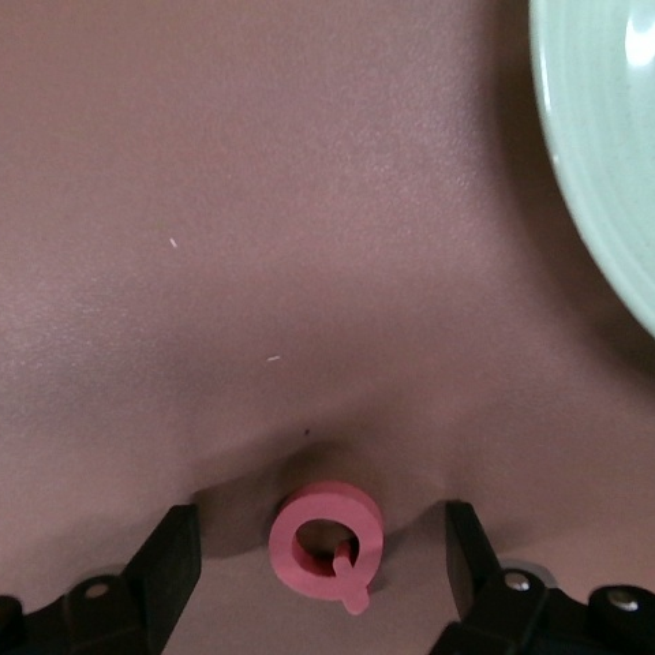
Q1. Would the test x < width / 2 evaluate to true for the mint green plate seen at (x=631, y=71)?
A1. No

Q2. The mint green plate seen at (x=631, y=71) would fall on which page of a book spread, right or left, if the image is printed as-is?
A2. Right

